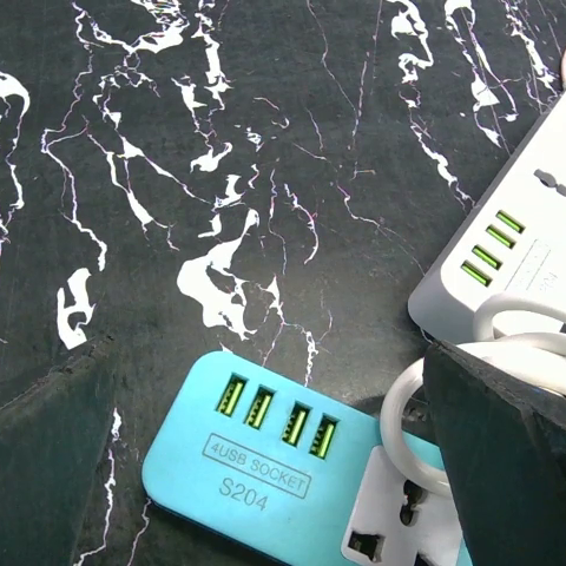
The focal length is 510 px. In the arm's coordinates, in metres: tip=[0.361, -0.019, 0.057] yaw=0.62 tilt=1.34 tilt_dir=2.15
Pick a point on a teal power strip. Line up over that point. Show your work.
Teal power strip: at (262, 447)
Going straight down, the gripper lands at: (264, 363)
Gap right in the image ≈ 0.000 m
Gap up in the image ≈ -0.026 m
Image right, in the arm's axes = (cos(yaw), sin(yaw)) = (cos(0.62), sin(0.62)) = (0.814, 0.581)
Image up, in the arm's axes = (-sin(yaw), cos(yaw)) = (-0.581, 0.814)
Move = gap right × image right + gap up × image up = 0.000 × (0.814, 0.581) + (-0.026) × (-0.581, 0.814) = (0.015, -0.021) m
Target = tip + move = (0.361, -0.019) + (0.015, -0.021) = (0.376, -0.040) m
Distance to move = √(0.015² + (-0.021)²) = 0.026 m
Lined up before the move (within 0.02 m)? 0.026 ≥ 0.02, so no
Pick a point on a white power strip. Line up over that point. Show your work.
White power strip: at (526, 244)
Going straight down, the gripper lands at: (264, 363)
Gap right in the image ≈ 0.102 m
Gap up in the image ≈ 0.054 m
Image right, in the arm's axes = (cos(yaw), sin(yaw)) = (cos(0.62), sin(0.62)) = (0.814, 0.581)
Image up, in the arm's axes = (-sin(yaw), cos(yaw)) = (-0.581, 0.814)
Move = gap right × image right + gap up × image up = 0.102 × (0.814, 0.581) + 0.054 × (-0.581, 0.814) = (0.052, 0.103) m
Target = tip + move = (0.361, -0.019) + (0.052, 0.103) = (0.413, 0.084) m
Distance to move = √(0.052² + 0.103²) = 0.115 m
Lined up before the move (within 0.02 m)? 0.115 ≥ 0.02, so no
